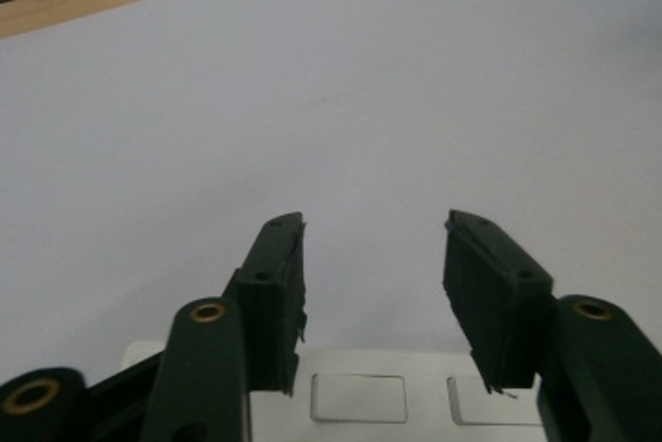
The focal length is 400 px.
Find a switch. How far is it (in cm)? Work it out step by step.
Pixel: (355, 398)
Edges: (313, 397), (405, 399)
Apparent size = √((405 − 313)² + (399 − 397)²) = 92 px
Physical size ≈ 2.9 cm
Distance from the camera = focal length × physical size ÷ apparent size = 400 × 2.9 ÷ 92 = 12.6 cm
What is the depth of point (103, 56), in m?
0.262
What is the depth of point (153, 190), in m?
0.200
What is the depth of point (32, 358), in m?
0.149
